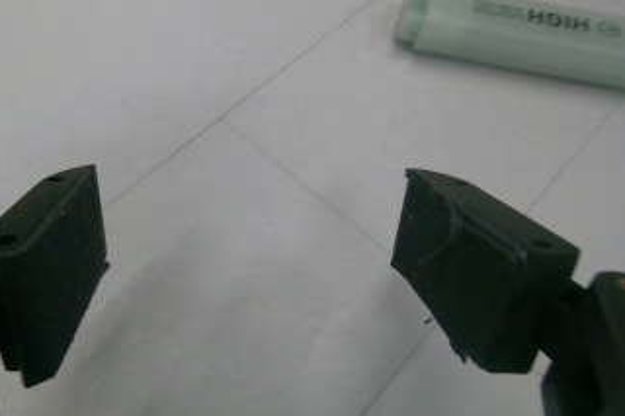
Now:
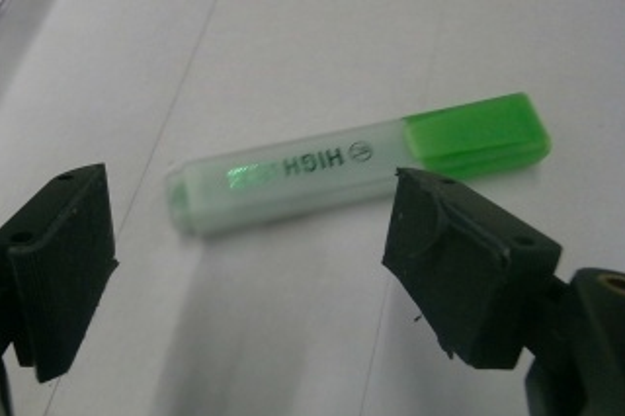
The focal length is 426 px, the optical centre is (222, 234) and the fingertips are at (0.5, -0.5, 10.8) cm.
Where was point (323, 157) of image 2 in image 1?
[569, 20]
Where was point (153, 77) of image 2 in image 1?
out of view
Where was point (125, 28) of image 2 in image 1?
out of view
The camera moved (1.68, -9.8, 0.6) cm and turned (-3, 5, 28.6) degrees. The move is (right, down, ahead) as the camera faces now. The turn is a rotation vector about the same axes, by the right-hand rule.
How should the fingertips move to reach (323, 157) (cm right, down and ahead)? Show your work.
Same point in image 1: (569, 20)
Lens distortion: small
Corrected for the turn = (569, 20) rotated by (3, -5, -28.6) degrees = (380, -126)
Parallax in y = -126 − 157 = -283 px
Pixels from centre = -126 − 234 = -360 px
Depth = (focal length × move down − pixels from centre × move ahead) / parallax = (426 × (-9.8) − (-360) × 0.6) / (-283) = (-4174.8 − (-216)) / (-283) = -3958.8 / (-283) = 14.0 cm
Right of the camera = (x − centre x) × depth / focal length = (323 − 222) × 14.0 / 426 = 3.3 cm
Down from the camera = (y − centre y) × depth / focal length = (157 − 234) × 14.0 / 426 = -2.5 cm
Offset = (right, down, depth) − fingertips = (3.3, -2.5, 14.0) − (0.5, -0.5, 10.8) = (2.8, -2.0, 3.2) cm
Between the fingers? no
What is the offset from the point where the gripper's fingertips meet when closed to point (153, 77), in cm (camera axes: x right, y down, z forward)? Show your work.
Same point in image 1: out of view, so can't triangulate
Depth by eye ≈ 17.3 cm
Right of the camera = (x − centre x) × depth / focal length = (153 − 222) × 17.3 / 426 = -2.8 cm
Down from the camera = (y − centre y) × depth / focal length = (77 − 234) × 17.3 / 426 = -6.4 cm
Offset = (right, down, depth) − fingertips = (-2.8, -6.4, 17.3) − (0.5, -0.5, 10.8) = (-3.3, -5.9, 6.5) cm
Between the fingers? no
